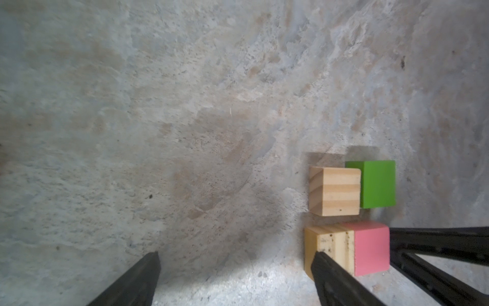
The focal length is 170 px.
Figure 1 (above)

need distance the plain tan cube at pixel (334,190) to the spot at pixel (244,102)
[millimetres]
It's about 80 millimetres.
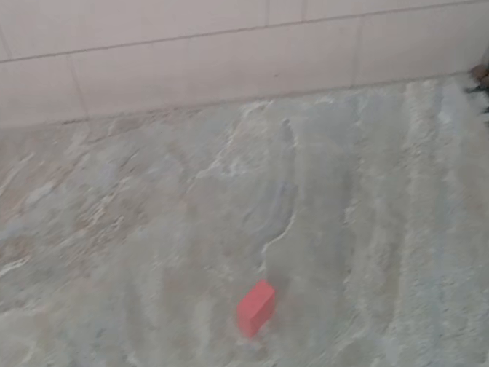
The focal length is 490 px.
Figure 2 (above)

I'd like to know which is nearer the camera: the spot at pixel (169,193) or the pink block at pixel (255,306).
That would be the pink block at pixel (255,306).
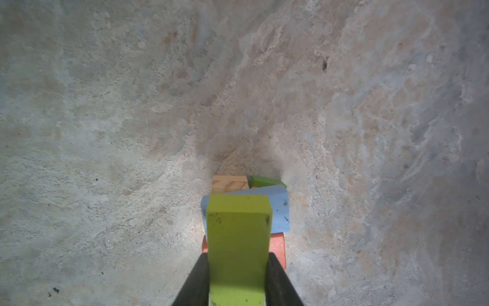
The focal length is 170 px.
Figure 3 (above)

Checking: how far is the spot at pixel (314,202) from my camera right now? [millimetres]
Its depth is about 170 millimetres.
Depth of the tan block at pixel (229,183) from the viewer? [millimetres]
Maybe 137 millimetres.
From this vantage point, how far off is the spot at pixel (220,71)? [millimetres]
Its depth is about 140 millimetres.
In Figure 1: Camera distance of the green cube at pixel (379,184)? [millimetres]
That's 120 millimetres.
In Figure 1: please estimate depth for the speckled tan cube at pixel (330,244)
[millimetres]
Close to 111 millimetres.
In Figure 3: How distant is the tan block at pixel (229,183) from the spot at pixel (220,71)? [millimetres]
I get 86 millimetres.
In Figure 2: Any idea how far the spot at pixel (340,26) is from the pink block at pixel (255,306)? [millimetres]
~292 millimetres
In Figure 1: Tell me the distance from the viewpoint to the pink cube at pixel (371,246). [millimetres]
Approximately 119 millimetres.
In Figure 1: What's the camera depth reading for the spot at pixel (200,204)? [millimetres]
About 106 millimetres.
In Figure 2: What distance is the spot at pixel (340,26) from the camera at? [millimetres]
It's about 515 millimetres away.
